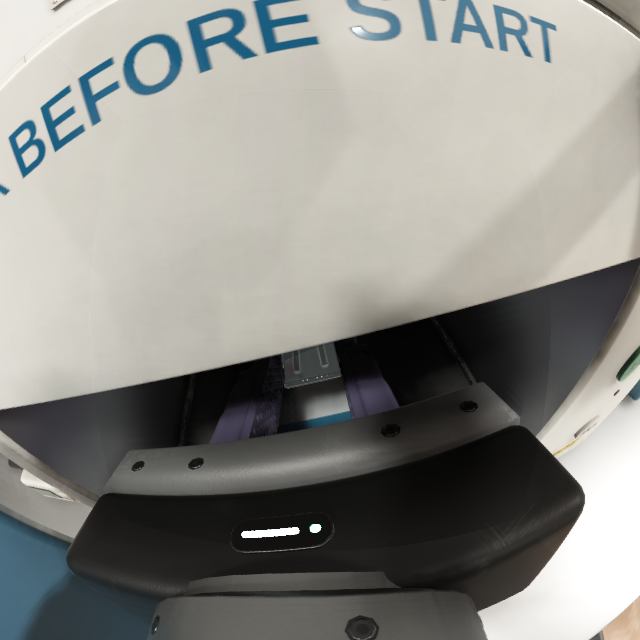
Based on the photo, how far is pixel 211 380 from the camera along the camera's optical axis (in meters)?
0.216

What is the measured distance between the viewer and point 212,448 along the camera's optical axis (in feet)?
0.234

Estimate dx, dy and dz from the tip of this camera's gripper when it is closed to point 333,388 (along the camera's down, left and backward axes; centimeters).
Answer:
(2.1, -1.6, 1.1)

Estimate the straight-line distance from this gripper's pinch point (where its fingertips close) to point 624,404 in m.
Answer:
0.367

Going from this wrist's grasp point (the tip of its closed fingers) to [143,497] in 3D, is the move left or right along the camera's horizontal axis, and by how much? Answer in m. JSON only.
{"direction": "left", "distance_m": 0.035}

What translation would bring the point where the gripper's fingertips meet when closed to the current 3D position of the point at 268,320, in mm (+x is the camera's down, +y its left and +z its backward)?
(-20, -1, 147)

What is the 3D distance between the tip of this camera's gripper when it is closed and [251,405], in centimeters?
7.6

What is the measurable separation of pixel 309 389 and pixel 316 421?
24 mm

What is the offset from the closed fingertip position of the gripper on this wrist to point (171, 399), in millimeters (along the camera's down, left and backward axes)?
(37, 98, -2)

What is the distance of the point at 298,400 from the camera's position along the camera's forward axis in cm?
17.2

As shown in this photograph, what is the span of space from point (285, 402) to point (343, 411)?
36 millimetres

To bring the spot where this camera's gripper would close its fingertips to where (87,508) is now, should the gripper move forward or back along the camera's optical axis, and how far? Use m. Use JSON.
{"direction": "forward", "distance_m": 0.042}

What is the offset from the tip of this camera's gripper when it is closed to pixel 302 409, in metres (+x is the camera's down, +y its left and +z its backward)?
(0.032, 0.002, 0.018)

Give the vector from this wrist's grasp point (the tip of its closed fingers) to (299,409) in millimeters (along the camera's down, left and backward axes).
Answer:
(32, 4, 18)

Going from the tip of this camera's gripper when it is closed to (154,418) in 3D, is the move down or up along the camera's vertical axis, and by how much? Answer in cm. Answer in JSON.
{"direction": "down", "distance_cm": 4.2}

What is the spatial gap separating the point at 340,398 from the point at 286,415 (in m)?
0.033

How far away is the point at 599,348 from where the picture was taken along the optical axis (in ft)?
0.223

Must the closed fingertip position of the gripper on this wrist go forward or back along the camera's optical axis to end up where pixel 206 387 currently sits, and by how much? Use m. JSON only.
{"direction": "forward", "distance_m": 0.027}

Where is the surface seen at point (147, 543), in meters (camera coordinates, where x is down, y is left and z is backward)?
(0.045, 0.035, -0.040)

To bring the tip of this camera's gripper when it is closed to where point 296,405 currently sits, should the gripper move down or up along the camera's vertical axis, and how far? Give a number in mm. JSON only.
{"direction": "down", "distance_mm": 31}
